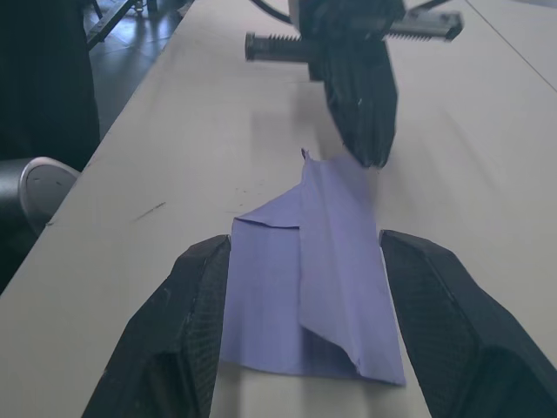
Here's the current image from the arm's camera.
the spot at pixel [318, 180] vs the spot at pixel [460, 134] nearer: The spot at pixel [318, 180].
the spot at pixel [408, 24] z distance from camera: 6.9 inches.
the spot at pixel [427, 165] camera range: 8.6 inches.
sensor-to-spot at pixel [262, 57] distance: 7.2 inches.
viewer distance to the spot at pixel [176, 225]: 6.4 inches.
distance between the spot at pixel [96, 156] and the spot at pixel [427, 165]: 7.7 inches.
